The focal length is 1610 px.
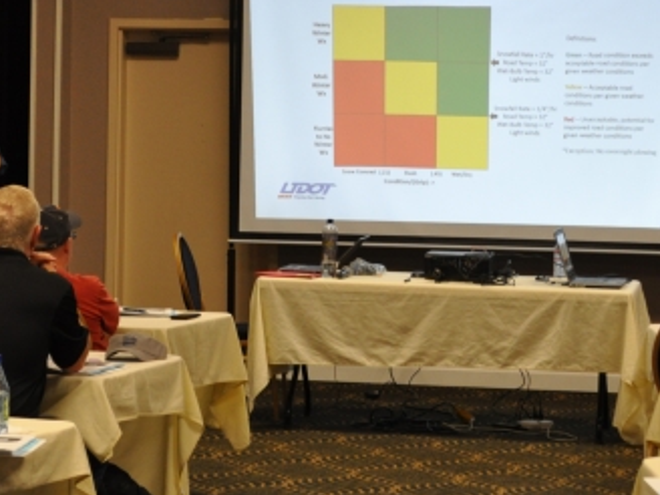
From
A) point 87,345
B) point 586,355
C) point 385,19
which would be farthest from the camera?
point 385,19

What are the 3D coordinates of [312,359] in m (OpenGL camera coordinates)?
(-0.08, -0.51, -7.44)

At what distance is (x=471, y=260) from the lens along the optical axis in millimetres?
7499

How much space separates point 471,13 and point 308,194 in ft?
4.46

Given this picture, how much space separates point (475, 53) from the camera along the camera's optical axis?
8.84 metres

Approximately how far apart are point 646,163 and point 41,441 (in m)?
5.49

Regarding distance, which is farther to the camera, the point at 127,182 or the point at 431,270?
the point at 127,182

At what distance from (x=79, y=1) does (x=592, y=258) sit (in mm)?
3361

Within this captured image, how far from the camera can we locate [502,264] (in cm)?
811

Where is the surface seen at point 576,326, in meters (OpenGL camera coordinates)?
(1.10, -0.35, -7.22)

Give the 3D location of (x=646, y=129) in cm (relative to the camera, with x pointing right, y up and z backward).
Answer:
(173, 64, -875)

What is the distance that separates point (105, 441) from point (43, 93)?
16.3 ft

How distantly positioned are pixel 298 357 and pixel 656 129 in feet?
8.45

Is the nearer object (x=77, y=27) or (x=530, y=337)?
(x=530, y=337)

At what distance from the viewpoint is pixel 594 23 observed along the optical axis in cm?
874

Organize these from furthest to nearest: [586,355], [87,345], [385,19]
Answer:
[385,19]
[586,355]
[87,345]

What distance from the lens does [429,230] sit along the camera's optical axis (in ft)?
29.4

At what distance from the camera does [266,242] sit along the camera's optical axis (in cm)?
916

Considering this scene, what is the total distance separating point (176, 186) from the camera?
31.2 feet

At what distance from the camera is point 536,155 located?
8.86 metres

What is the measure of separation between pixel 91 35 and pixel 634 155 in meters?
3.25

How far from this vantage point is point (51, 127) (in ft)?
30.9
